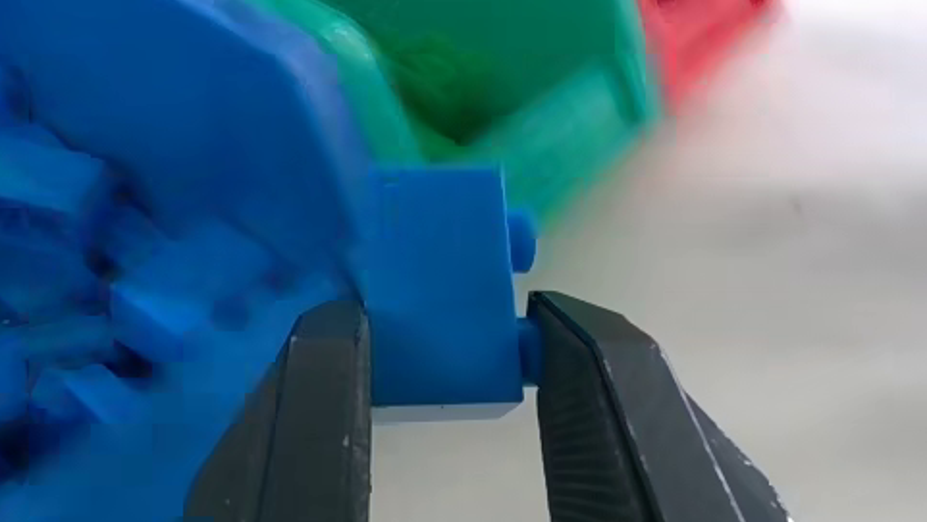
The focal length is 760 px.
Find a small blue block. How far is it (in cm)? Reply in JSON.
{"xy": [442, 316], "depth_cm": 9.5}
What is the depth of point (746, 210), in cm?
24.3
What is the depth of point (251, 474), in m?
0.06
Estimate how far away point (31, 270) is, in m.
0.18
